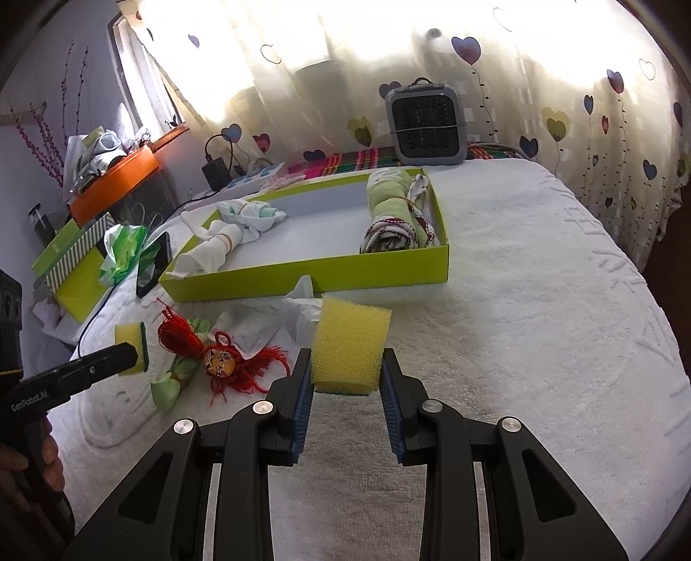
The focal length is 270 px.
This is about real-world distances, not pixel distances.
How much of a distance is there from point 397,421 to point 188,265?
233 mm

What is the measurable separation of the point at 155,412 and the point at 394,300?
0.708 ft

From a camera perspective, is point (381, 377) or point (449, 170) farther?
point (449, 170)

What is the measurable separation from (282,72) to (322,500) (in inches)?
23.17

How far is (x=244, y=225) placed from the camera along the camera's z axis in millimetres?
296

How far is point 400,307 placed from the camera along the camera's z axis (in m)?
0.181

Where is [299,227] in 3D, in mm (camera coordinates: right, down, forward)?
(-50, -69, 289)

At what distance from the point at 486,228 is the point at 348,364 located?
19.2 cm

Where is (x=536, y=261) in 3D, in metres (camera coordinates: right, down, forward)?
(0.159, -0.023, 0.176)

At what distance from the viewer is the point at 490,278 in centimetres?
17.6

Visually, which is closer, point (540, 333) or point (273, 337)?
point (540, 333)

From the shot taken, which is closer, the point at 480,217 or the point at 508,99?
the point at 480,217

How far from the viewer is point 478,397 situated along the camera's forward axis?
12.2 centimetres

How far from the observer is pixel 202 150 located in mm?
524

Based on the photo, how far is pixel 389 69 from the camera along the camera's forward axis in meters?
0.355

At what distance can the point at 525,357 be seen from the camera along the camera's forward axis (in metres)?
0.128

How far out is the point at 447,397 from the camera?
0.128 meters

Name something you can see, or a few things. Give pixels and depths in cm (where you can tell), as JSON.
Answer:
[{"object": "lime tray", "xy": [353, 270], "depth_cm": 18.6}, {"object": "orange shelf", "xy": [112, 181]}]
